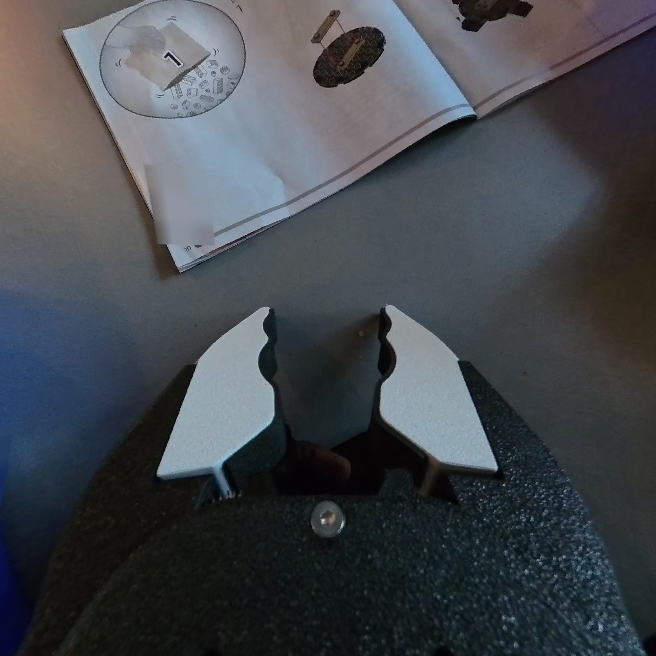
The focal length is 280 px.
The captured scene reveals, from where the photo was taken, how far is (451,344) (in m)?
0.143

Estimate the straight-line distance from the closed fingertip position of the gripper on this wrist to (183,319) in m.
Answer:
0.076

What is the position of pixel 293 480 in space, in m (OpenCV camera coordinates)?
(-0.016, 0.073, 0.131)

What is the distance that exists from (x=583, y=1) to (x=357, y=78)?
0.157 m

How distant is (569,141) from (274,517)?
0.234 meters

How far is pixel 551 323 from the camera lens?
14.4cm

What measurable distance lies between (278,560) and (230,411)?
0.039 m

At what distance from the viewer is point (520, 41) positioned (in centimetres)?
16.9

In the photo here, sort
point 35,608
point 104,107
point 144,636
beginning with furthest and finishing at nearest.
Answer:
point 104,107
point 35,608
point 144,636

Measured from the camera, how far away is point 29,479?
0.132 metres

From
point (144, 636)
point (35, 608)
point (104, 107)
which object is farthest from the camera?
point (104, 107)

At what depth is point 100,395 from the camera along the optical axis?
13.8 centimetres

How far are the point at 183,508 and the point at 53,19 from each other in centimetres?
29.4

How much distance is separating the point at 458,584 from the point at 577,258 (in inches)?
6.89

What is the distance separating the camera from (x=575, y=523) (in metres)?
0.052

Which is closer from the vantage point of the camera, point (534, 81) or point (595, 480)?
point (595, 480)

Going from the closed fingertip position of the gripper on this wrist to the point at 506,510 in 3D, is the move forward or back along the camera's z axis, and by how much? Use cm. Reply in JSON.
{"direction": "back", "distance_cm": 9.0}

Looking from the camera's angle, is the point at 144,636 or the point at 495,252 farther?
the point at 495,252

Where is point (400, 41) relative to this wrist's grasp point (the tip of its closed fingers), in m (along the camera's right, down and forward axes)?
(0.043, -0.161, 0.019)

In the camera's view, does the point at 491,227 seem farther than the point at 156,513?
Yes

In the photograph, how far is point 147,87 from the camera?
0.164 meters

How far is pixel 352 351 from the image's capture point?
14.2cm

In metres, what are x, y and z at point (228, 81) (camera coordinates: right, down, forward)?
(-0.060, -0.148, 0.165)

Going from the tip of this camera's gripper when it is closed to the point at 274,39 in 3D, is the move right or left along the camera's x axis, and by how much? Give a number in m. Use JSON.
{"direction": "left", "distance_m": 0.032}

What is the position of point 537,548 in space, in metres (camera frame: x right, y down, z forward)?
(0.037, 0.039, 0.049)

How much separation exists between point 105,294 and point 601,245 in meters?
0.270

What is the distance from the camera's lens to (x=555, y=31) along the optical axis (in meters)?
0.170
